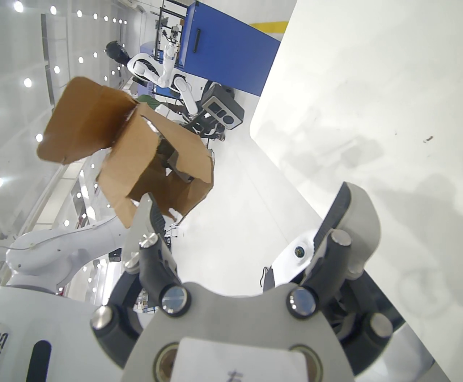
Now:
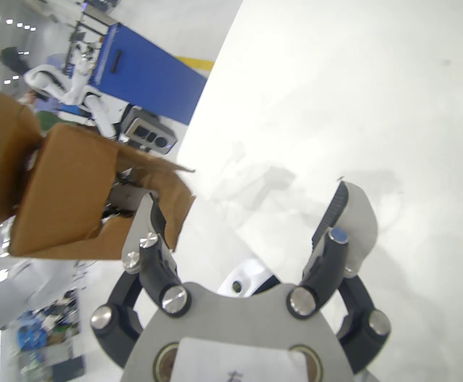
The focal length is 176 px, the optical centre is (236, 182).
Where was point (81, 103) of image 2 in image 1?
[171, 85]
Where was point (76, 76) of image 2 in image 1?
[166, 60]
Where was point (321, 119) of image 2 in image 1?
[413, 71]
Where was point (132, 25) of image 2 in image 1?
[206, 1]
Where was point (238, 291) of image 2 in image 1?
[301, 256]
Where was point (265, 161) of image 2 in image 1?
[341, 124]
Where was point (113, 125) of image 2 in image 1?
[195, 103]
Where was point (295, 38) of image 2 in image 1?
out of view
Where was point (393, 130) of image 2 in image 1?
out of view
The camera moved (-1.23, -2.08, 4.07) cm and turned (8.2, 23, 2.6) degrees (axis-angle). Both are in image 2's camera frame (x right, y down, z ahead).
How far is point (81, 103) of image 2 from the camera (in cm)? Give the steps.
Match in image 1: (171, 85)
Lens distortion: too large to triangulate
Estimated depth ≈ 175.1 cm
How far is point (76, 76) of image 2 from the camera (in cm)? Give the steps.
Match in image 1: (166, 60)
Lens distortion: too large to triangulate
Estimated depth ≈ 147.0 cm
